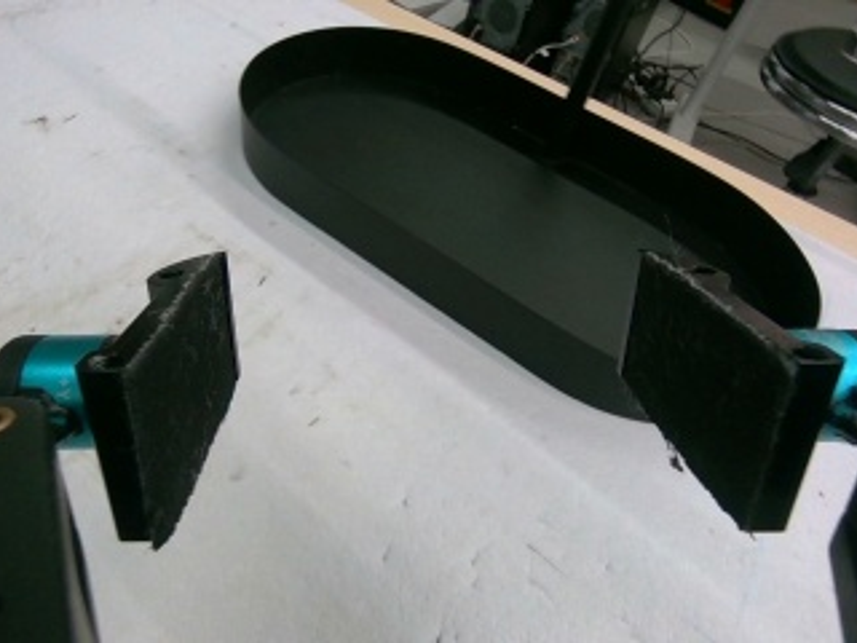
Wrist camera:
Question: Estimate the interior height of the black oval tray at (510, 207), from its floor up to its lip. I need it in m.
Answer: 0.03

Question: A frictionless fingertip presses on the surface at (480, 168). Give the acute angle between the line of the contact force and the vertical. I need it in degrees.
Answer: 2

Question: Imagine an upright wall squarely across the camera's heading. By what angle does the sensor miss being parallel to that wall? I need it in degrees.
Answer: 47

